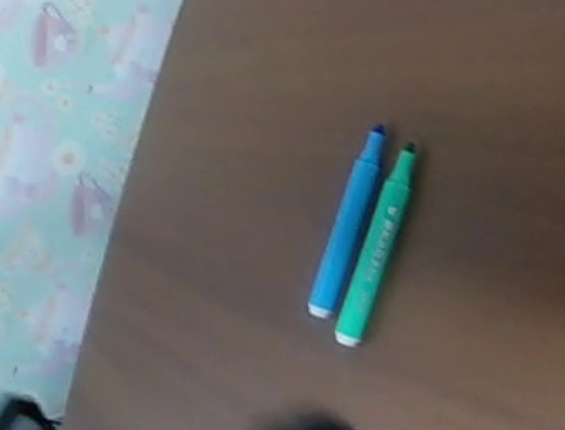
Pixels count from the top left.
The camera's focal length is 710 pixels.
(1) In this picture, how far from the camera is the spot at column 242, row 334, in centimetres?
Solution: 49.7 centimetres
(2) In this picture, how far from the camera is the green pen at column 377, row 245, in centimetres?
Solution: 40.2 centimetres
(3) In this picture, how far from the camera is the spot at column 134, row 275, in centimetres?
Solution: 64.2 centimetres
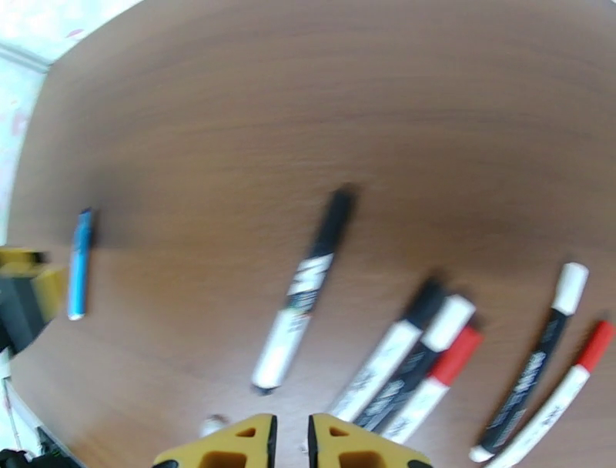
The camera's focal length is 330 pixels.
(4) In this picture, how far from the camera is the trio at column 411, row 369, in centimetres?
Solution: 18.0 centimetres
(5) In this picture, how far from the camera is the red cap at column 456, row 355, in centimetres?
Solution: 17.1 centimetres
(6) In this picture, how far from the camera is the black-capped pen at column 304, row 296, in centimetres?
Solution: 20.2 centimetres
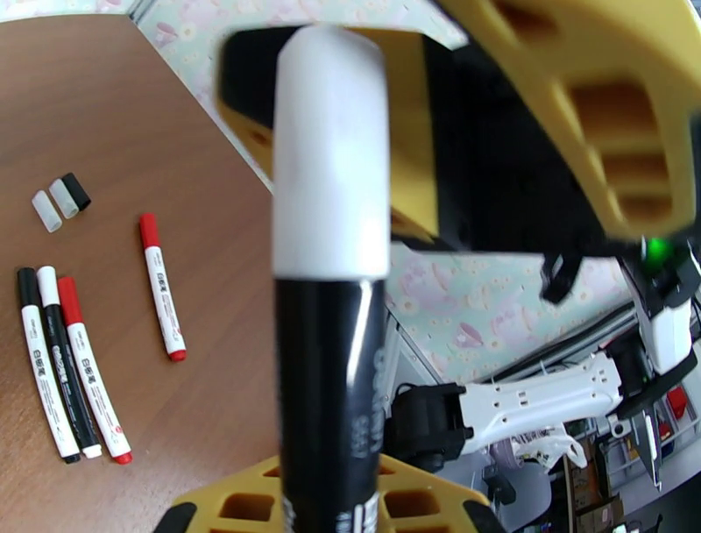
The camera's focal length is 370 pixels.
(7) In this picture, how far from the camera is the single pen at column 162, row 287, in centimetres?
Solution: 30.0 centimetres
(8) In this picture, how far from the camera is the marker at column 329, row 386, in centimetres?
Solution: 4.6 centimetres
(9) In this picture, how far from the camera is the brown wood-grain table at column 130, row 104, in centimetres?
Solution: 37.7 centimetres
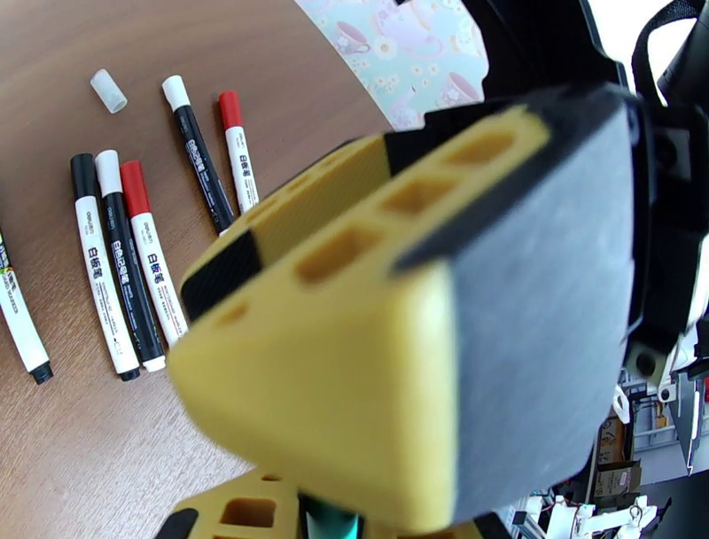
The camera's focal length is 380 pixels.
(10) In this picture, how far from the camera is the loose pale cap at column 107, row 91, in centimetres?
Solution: 20.0 centimetres
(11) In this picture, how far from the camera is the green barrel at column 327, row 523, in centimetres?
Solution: 6.8 centimetres
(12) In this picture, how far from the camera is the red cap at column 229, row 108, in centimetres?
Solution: 27.6 centimetres
